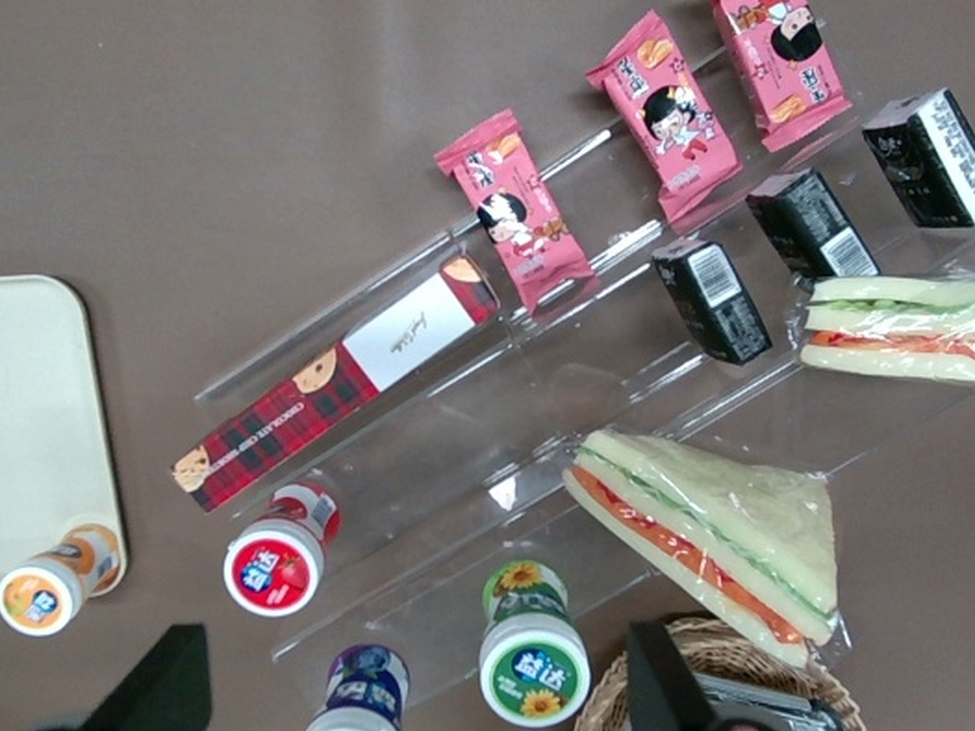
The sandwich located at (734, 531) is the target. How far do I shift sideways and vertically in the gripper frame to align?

right by 14 cm and down by 4 cm

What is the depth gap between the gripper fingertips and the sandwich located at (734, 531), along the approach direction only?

19 cm

